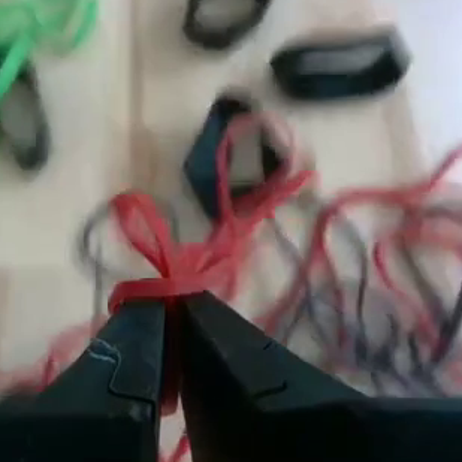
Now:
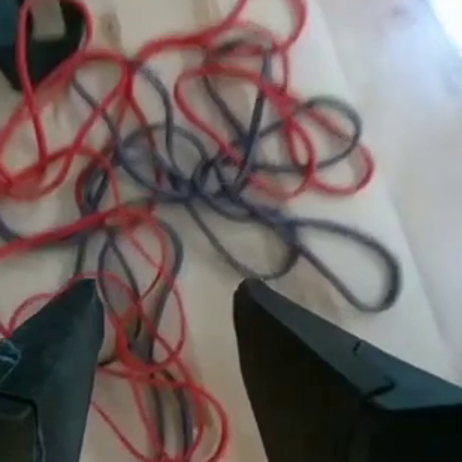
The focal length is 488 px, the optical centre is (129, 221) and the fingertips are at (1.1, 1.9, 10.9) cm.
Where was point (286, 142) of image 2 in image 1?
out of view
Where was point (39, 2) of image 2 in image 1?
[241, 138]
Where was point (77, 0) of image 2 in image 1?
[278, 141]
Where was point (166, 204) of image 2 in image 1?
[350, 369]
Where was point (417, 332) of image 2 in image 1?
out of view
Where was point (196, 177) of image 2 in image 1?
[388, 349]
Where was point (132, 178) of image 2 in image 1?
[316, 334]
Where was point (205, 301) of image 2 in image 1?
out of view
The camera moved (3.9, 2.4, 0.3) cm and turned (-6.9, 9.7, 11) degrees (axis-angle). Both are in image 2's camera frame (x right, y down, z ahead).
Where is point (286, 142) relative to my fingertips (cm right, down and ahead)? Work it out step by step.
Match in image 1: out of view, so can't triangulate
Estimated depth: about 18.8 cm
Right of the camera = (x - centre x) * depth / focal length = (286 - 129) * 18.8 / 488 = 6.0 cm
Down from the camera = (y - centre y) * depth / focal length = (142 - 221) * 18.8 / 488 = -3.0 cm
From the fingertips = (right, down, depth) - fingertips = (6.0, -3.0, 18.8) - (1.1, 1.9, 10.9) = (4.9, -4.9, 7.9) cm
Would closing now pinch that exact spot? no
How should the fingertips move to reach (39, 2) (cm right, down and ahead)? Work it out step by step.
Match in image 1: (241, 138)
Lens distortion: small
Without the rotation = (241, 138) rotated by (6.9, -9.7, -11) degrees = (135, 66)
Parallax in x = 135 - 39 = 96 px
Pixels from centre = 135 - 129 = 6 px
Depth = (focal length * move right - pixels from centre * move ahead) / parallax = (488 * 3.9 - 6 * 0.3) / 96 = (1903.2 - 1.8) / 96 = 1901.4 / 96 = 19.8 cm
Right of the camera = (x - centre x) * depth / focal length = (39 - 129) * 19.8 / 488 = -3.7 cm
Down from the camera = (y - centre y) * depth / focal length = (2 - 221) * 19.8 / 488 = -8.9 cm
From the fingertips = (right, down, depth) - fingertips = (-3.7, -8.9, 19.8) - (1.1, 1.9, 10.9) = (-4.8, -10.8, 8.9) cm
Would closing now pinch that exact spot? no
